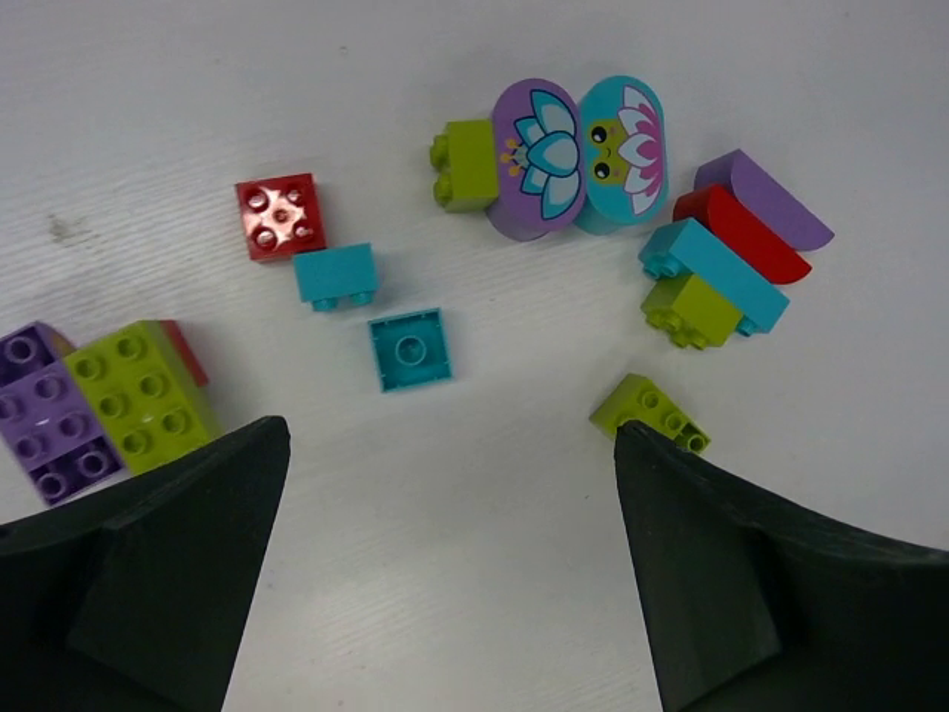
Query: Looking down the gripper's axis, how far ahead of the tips is the lime green brick at (134, 378)? In cm, please. Roughly is fine.
Result: 5
Query: From this vantage point, how far off is the red lego at (278, 206)? In cm, please. Roughly is fine.
Result: 23
Query: Give the distance from the end effector fingertips to the purple brick at (91, 463). In cm, please. Roughly is fine.
Result: 15
Query: The red lego at (278, 206): left or right of the hand?
Result: left
Query: sideways move needed to align with the lime green brick at (134, 378)? In cm, please. Roughly is fine. Positive means right.
Result: -12
